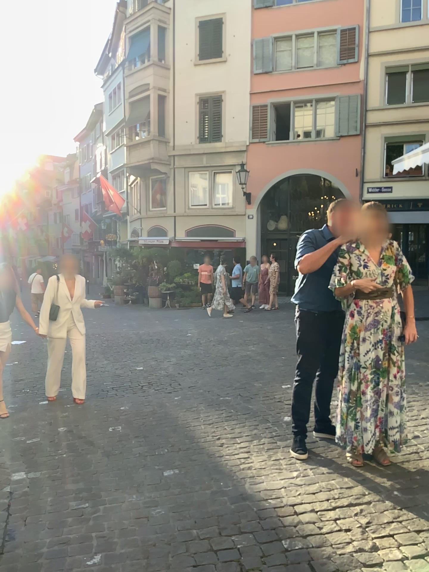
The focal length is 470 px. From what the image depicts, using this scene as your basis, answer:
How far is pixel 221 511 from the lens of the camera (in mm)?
2658

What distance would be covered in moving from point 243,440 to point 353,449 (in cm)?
89

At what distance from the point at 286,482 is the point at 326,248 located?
61.1 inches

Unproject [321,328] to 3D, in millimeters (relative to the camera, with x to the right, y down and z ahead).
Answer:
(791, 356, 3469)

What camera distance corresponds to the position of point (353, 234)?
3.27 metres

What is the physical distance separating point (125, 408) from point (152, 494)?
1.86m

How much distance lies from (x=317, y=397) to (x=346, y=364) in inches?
22.4

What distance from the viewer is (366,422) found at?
3.21 m

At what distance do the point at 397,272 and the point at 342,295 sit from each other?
0.40 meters

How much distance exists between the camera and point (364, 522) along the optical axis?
2494 millimetres

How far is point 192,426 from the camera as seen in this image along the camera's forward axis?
409cm

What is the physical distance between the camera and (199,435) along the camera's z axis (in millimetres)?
3869

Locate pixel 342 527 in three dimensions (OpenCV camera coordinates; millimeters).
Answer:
(665, 1284, 2461)

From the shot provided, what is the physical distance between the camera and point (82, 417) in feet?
14.7

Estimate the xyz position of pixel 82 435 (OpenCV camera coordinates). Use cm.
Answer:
(-110, 131, 398)

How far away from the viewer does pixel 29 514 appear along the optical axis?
270cm

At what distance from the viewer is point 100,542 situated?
2.38m
